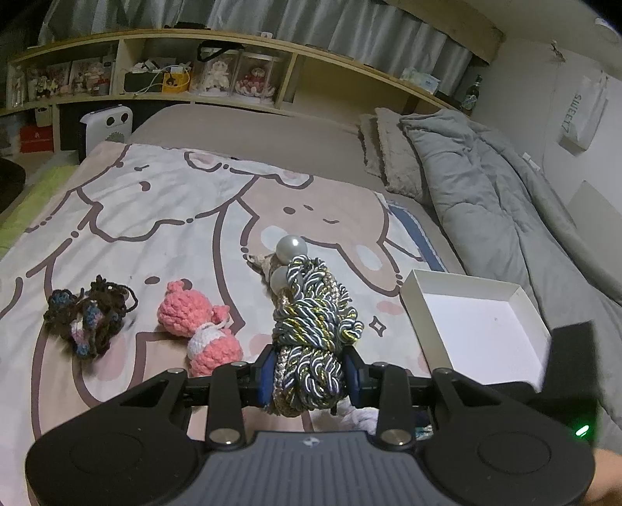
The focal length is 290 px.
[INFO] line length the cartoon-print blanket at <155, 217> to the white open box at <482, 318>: 60.2 centimeters
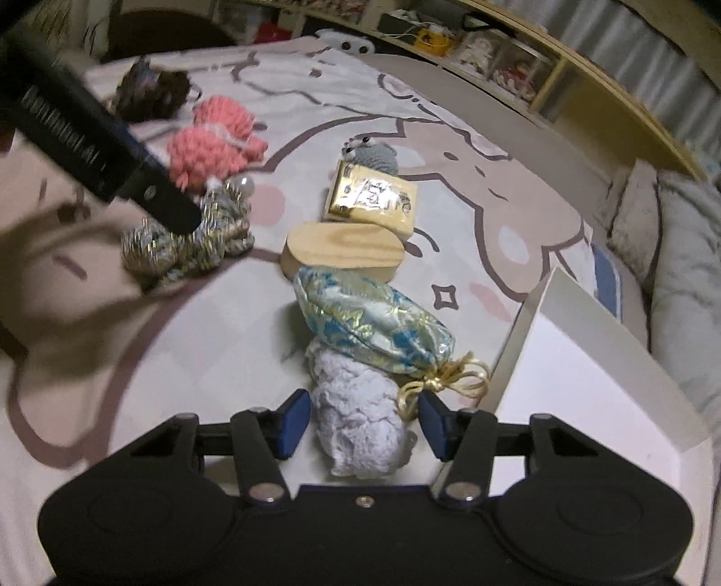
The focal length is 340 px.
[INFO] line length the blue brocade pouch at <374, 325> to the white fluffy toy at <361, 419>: 4.4 centimeters
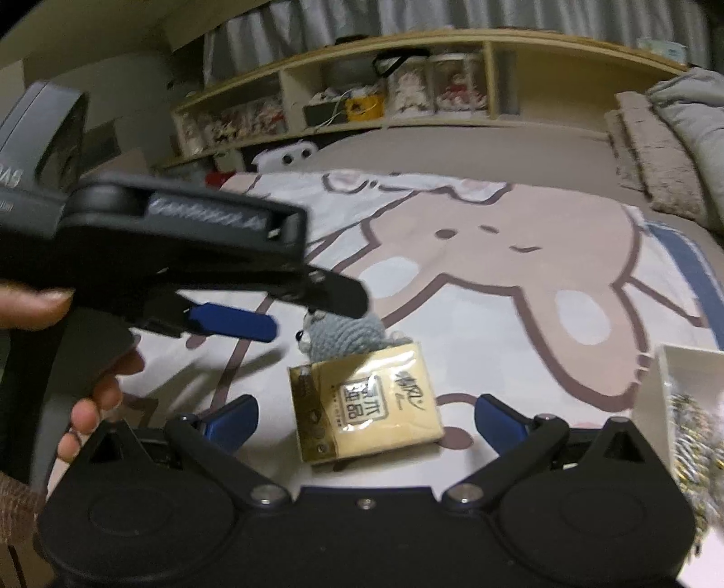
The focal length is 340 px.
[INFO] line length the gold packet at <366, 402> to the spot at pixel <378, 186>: 39.1 centimeters
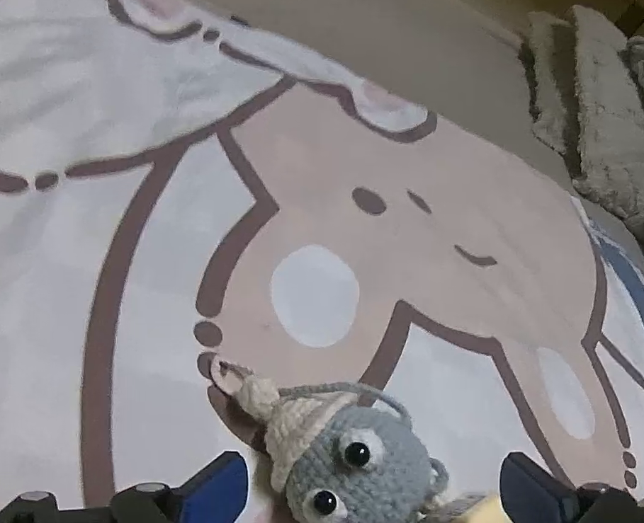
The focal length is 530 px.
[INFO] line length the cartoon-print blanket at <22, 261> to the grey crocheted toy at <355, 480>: 15.2 centimeters
